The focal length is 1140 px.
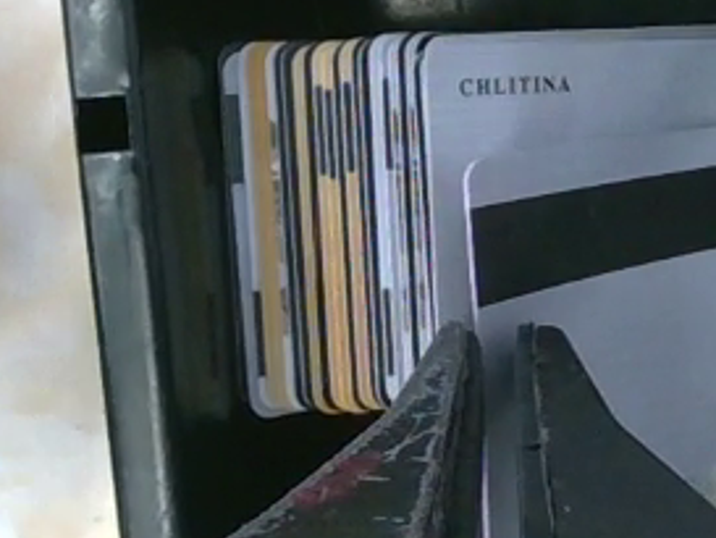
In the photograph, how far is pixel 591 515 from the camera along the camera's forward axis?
0.083 meters

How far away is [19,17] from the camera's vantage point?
9.09 inches

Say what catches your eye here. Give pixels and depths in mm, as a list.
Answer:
- thin grey-silver card (685, 287): 154 mm

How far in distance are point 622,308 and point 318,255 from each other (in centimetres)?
4.2

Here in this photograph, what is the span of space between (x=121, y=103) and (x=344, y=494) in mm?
73

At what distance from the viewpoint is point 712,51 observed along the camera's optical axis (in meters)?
0.152

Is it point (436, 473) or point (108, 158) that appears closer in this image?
point (436, 473)

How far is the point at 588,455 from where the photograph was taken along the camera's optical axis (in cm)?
9.7

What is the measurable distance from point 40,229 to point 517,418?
0.127 m

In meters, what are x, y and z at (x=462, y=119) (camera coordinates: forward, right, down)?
(0.146, 0.014, -0.019)

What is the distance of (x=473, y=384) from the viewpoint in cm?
13.1

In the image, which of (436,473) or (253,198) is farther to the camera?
(253,198)

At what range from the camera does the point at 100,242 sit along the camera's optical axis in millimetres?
151

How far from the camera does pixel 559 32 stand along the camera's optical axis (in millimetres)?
147

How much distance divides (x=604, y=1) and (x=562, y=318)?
0.222 ft

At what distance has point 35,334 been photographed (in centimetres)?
24.2

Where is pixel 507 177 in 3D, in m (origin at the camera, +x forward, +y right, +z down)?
(0.145, 0.019, -0.012)
